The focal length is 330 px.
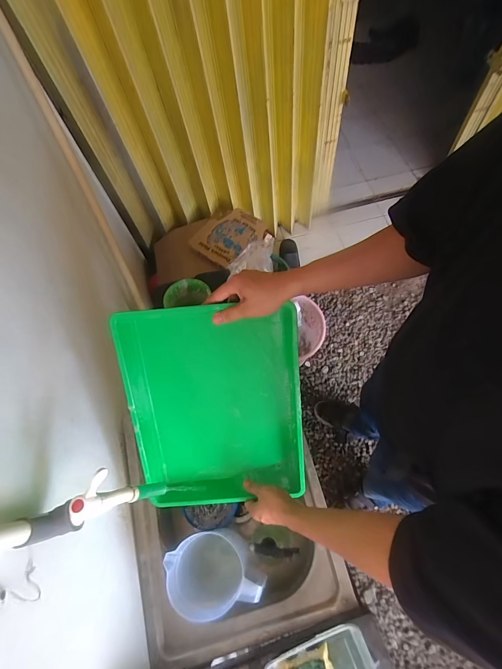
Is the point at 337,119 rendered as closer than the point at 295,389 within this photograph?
No

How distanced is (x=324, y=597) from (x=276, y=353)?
0.481 meters

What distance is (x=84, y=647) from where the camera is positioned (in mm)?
472

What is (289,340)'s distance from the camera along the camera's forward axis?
0.600m

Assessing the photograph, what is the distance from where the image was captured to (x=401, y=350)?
51.4cm

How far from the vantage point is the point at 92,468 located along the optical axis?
61.2cm

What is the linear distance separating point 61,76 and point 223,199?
71.2 centimetres

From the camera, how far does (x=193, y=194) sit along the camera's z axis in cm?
151.7

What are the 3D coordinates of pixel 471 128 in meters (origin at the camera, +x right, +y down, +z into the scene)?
(1.012, -0.936, 1.427)

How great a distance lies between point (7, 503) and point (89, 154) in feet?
4.112

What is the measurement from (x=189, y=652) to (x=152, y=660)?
7.0 centimetres

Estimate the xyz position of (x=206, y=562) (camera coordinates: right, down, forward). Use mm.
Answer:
(-92, 495, 701)

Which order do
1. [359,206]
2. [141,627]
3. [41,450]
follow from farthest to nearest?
[359,206]
[141,627]
[41,450]

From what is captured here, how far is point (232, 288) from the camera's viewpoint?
1.706ft

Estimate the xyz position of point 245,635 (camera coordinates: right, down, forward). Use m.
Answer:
(-0.006, 0.570, 0.599)

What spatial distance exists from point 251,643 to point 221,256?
48.09 inches

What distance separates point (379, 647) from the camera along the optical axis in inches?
20.80

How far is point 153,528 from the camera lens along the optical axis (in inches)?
27.19

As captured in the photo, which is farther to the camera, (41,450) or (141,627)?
(141,627)

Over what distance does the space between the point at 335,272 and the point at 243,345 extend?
22.9 centimetres

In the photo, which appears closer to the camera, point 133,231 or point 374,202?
point 133,231

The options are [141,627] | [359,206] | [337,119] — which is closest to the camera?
[141,627]

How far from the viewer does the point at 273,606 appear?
612mm
